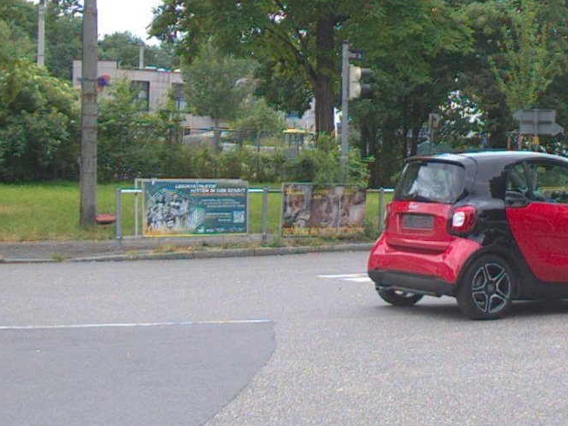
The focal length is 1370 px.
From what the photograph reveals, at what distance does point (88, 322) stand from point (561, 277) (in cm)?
440

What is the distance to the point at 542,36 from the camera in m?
45.8

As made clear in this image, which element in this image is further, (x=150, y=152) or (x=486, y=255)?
(x=150, y=152)

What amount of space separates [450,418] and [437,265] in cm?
462

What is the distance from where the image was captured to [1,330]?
38.7 ft

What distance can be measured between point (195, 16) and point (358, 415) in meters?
23.6

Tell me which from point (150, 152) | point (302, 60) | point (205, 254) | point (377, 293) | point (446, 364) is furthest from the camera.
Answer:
point (150, 152)

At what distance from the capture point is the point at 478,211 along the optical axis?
12403 mm

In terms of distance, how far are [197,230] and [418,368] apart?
13.9 metres

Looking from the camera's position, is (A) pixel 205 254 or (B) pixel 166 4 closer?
(A) pixel 205 254

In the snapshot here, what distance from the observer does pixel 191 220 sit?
23421mm

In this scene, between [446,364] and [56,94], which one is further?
[56,94]

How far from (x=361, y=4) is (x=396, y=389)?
2327 centimetres

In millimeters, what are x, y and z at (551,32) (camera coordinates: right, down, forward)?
(9076, -5857, 45938)

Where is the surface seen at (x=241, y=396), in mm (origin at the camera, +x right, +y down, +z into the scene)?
(-263, 1096, 8715)

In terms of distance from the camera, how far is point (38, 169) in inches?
1912

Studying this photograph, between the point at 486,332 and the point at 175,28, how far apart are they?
2080 centimetres

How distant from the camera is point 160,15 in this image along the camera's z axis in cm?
3092

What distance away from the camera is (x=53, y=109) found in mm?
43853

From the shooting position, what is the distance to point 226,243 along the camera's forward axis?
23467 mm

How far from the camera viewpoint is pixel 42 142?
44.7 metres

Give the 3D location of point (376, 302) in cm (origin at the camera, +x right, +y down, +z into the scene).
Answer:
(92, 85, 1366)

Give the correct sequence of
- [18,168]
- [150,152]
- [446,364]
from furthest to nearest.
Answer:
1. [150,152]
2. [18,168]
3. [446,364]
